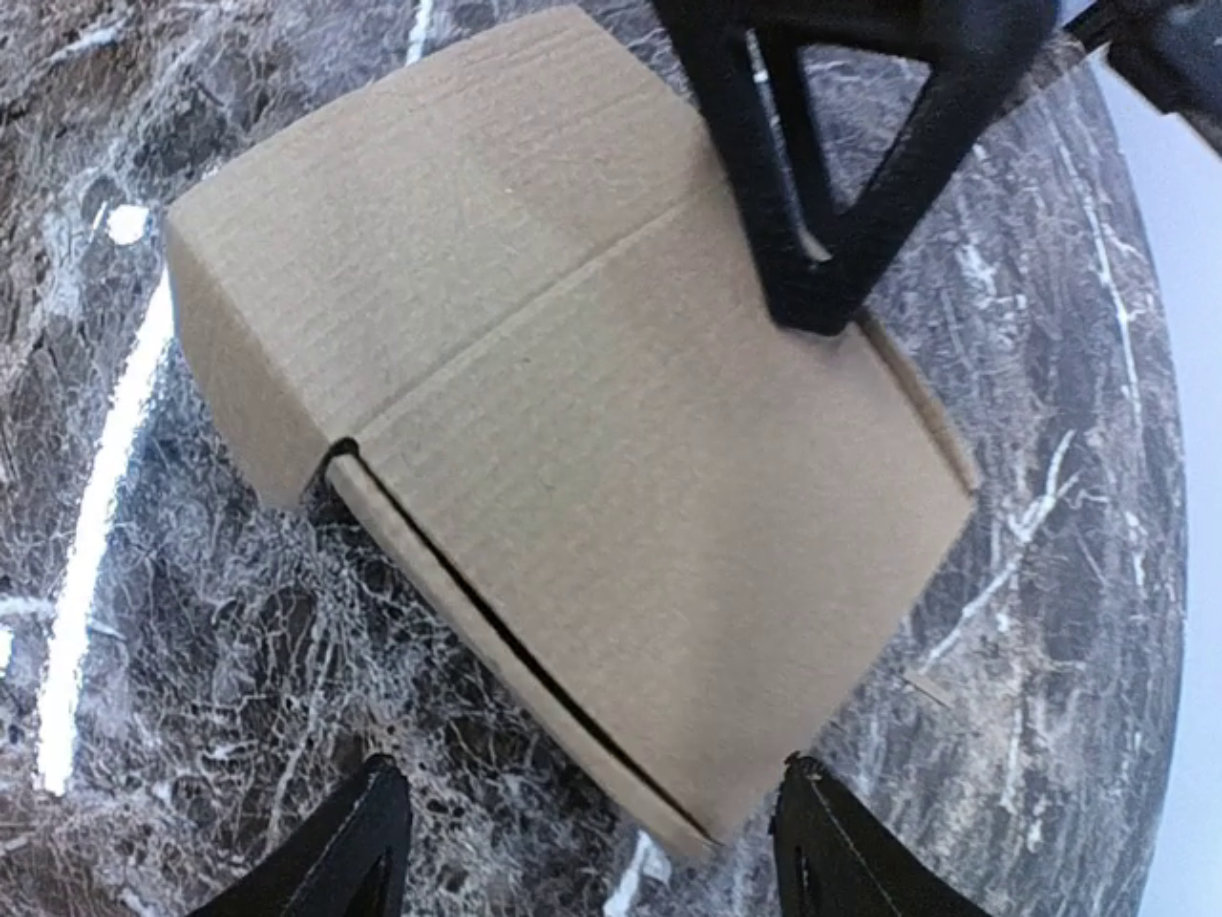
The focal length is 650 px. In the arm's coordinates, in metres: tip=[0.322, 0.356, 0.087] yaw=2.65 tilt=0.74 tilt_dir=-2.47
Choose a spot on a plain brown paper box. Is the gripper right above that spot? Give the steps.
Plain brown paper box: pixel (676, 507)
Where the gripper would land: (573, 774)
Gap right in the picture: about 0.017 m
Gap up in the picture: about 0.047 m
Picture right, in the arm's axes = (cos(yaw), sin(yaw)) = (cos(2.65), sin(2.65)) = (-0.882, 0.472)
Picture up, in the arm's axes = (-sin(yaw), cos(yaw)) = (-0.472, -0.882)
Move = gap right * picture right + gap up * picture up = 0.017 * (-0.882, 0.472) + 0.047 * (-0.472, -0.882) = (-0.037, -0.033) m
Target = tip + move = (0.322, 0.356) + (-0.037, -0.033) = (0.285, 0.323) m
Length of the move = sqrt((-0.037)^2 + (-0.033)^2) = 0.050 m
Lined up (within 0.02 m)? 0.050 >= 0.02, so no
